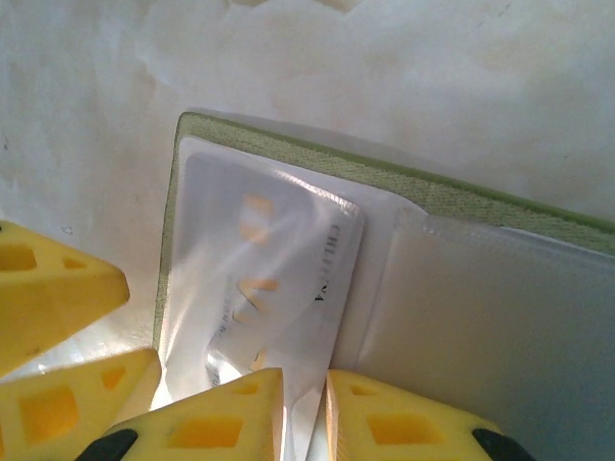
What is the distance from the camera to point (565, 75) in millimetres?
67

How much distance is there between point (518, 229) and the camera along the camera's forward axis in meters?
0.07

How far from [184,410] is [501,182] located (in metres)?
0.07

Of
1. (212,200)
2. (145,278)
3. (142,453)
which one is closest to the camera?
(142,453)

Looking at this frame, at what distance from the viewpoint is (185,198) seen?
0.385 ft

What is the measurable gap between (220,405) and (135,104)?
0.10m

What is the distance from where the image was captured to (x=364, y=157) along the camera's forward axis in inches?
3.44

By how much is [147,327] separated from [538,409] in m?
0.12

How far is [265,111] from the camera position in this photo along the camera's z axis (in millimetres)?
100

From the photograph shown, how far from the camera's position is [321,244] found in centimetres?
9.2

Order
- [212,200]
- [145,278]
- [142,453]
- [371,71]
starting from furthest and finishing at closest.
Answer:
[145,278]
[212,200]
[371,71]
[142,453]

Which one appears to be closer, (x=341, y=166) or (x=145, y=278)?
(x=341, y=166)

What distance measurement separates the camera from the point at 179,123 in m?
0.12

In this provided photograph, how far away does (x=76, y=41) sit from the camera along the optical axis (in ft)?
0.45

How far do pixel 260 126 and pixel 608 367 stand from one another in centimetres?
8.7

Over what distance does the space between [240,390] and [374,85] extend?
0.223 ft

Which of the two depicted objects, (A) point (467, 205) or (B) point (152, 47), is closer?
(A) point (467, 205)

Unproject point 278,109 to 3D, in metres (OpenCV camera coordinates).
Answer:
(-0.007, -0.029, 0.098)

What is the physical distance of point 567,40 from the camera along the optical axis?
6.6 cm

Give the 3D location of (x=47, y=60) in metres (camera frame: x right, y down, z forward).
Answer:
(-0.098, -0.064, 0.150)

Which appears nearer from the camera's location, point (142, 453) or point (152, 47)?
point (142, 453)

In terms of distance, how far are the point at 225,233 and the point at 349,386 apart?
0.173 feet

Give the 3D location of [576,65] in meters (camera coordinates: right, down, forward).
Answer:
(0.044, -0.027, 0.066)
